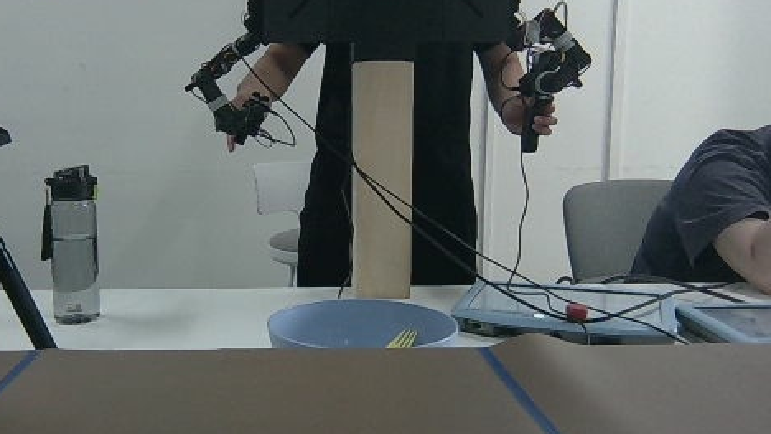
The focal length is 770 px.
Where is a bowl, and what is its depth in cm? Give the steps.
Pixel: (338, 322)
Edges: (267, 323), (455, 323)
Apparent span = 455 - 267 = 188 px
Actual span ~ 19.7 cm
Depth = focal length * actual span / apparent span = 770 * 19.7 / 188 = 80.7 cm
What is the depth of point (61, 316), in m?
1.140
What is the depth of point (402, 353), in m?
0.672
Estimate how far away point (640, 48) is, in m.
2.545
